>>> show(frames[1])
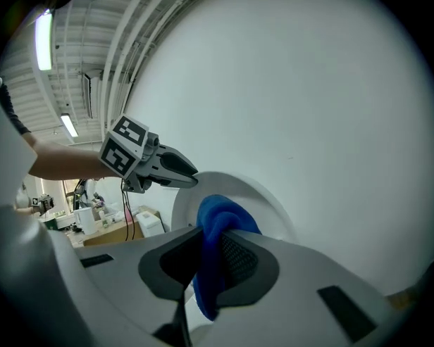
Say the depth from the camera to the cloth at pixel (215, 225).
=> ~10 cm
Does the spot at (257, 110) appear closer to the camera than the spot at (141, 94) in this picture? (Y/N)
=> Y
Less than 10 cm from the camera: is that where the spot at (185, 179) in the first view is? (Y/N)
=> N
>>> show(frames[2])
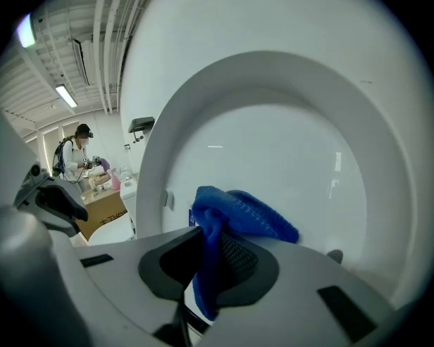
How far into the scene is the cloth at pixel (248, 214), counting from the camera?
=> ~9 cm
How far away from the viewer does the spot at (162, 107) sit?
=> ~34 cm
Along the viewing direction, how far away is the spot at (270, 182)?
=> ~10 cm
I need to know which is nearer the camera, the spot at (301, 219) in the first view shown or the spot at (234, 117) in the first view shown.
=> the spot at (301, 219) in the first view shown
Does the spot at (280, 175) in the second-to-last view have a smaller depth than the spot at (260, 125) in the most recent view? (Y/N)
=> N
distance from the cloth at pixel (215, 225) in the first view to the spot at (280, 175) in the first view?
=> ~32 cm
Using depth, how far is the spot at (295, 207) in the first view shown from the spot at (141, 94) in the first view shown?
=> ~174 cm
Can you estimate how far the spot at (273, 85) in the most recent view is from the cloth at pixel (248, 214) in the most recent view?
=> ~13 cm
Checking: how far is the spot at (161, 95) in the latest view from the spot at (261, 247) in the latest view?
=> ~50 cm
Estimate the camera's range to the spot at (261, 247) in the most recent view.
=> ~6 cm
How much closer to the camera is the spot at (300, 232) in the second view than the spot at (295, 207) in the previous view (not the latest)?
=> 23 cm
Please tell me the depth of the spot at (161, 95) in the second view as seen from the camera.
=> ~33 cm
